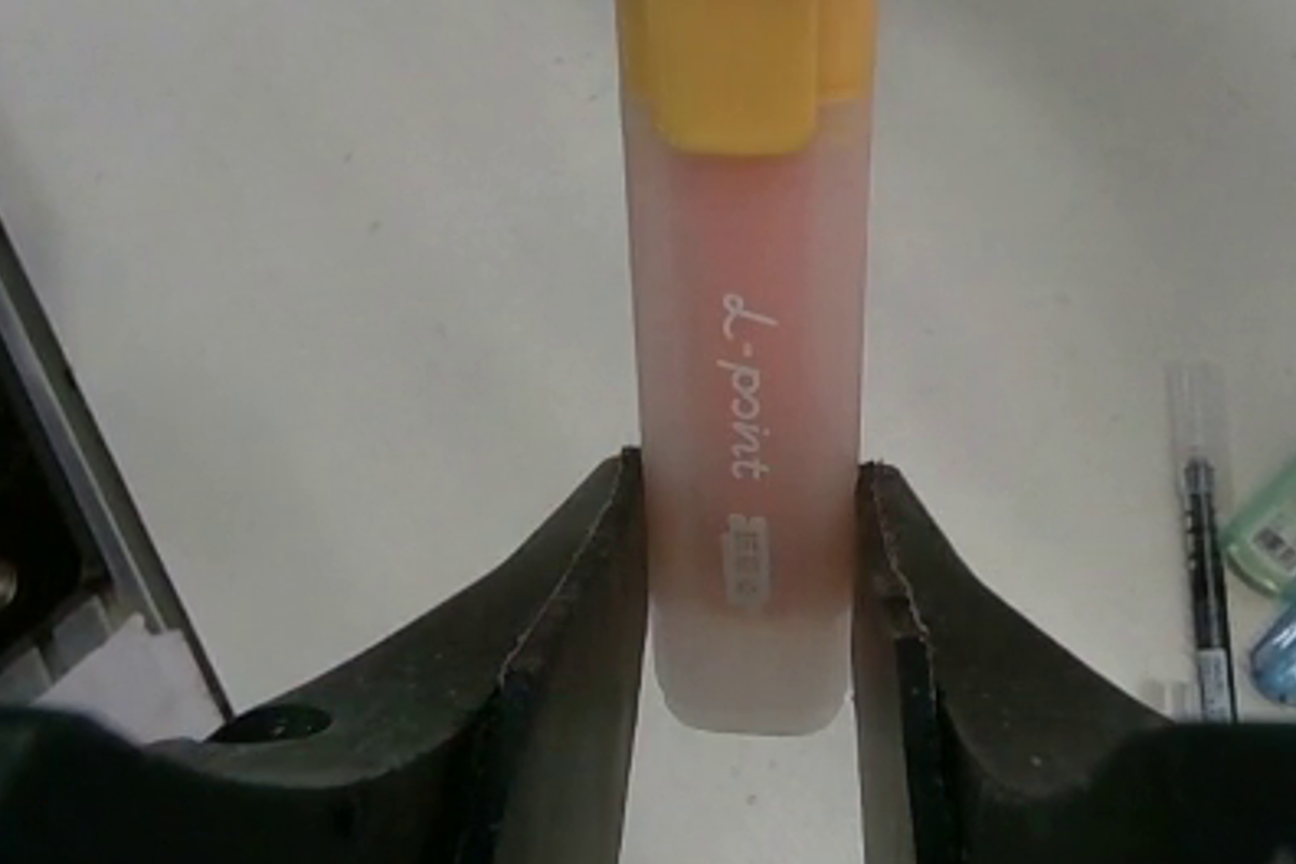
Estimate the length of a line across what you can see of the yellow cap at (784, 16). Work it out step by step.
Real size ~ 2.2 cm
Endpoints: (620, 16), (875, 16)
Size in the image = 875 - 620 = 255 px
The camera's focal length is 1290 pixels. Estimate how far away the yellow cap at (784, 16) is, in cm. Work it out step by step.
Depth = focal length * real size / size in the image = 1290 * 2.2 / 255 = 11.1 cm
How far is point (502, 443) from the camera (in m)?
0.442
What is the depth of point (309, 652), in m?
0.437
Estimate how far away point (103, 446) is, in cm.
49.6
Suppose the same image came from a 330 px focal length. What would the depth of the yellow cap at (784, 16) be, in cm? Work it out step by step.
Depth = focal length * real size / size in the image = 330 * 2.2 / 255 = 2.8 cm
